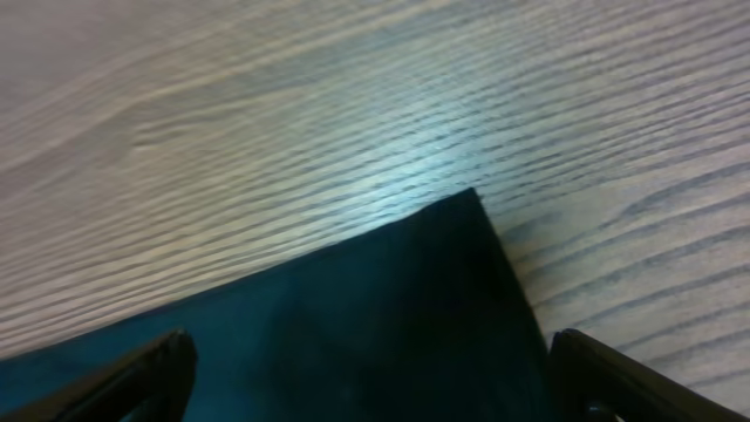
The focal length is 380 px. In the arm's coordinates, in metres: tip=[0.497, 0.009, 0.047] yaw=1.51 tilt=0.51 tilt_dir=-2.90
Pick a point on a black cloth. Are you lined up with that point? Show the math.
Black cloth: at (379, 332)
Where the gripper would land: (394, 307)
Error right in the image ~ -0.005 m
Error up in the image ~ -0.009 m
Image right, in the arm's axes = (cos(yaw), sin(yaw)) = (cos(1.51), sin(1.51)) = (0.061, 0.998)
Image up, in the arm's axes = (-sin(yaw), cos(yaw)) = (-0.998, 0.061)
Move = error right * image right + error up * image up = -0.005 * (0.061, 0.998) + (-0.009) * (-0.998, 0.061) = (0.009, -0.006) m
New position = tip + move = (0.497, 0.009) + (0.009, -0.006) = (0.506, 0.003) m
Distance to move = sqrt(0.009**2 + (-0.006)**2) = 0.011 m
Lined up (within 0.02 m)? 0.011 < 0.02, so yes
